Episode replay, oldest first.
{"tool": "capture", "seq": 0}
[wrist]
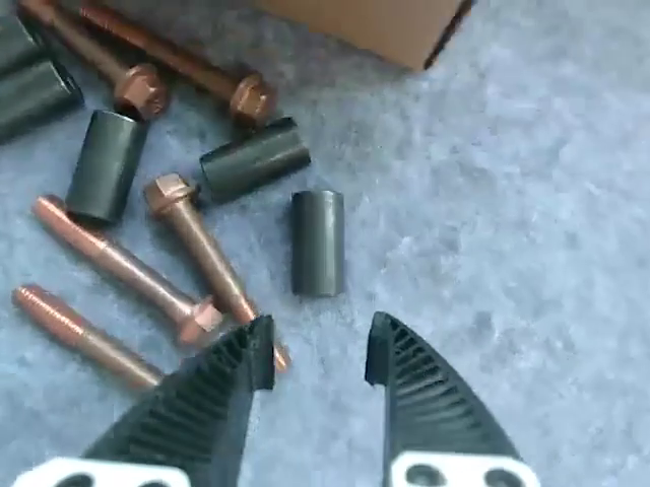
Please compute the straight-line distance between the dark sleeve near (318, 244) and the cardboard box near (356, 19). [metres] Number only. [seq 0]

0.076

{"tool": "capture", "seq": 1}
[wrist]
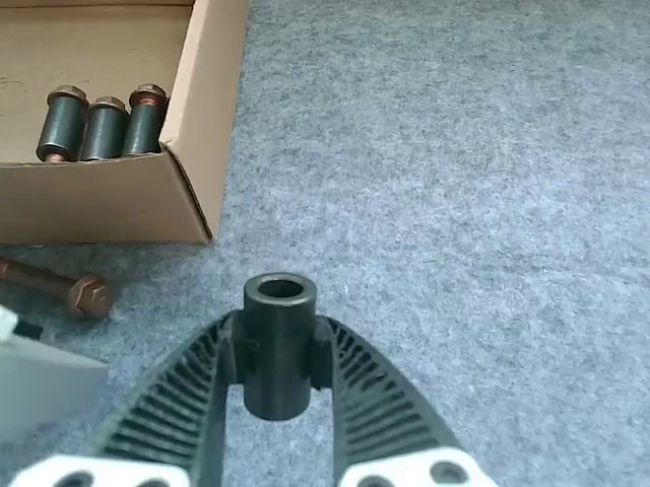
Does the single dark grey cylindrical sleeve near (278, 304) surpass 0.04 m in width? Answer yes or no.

No

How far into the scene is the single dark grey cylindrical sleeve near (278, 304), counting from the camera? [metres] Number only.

0.114

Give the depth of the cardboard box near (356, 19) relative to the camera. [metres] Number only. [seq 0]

0.153

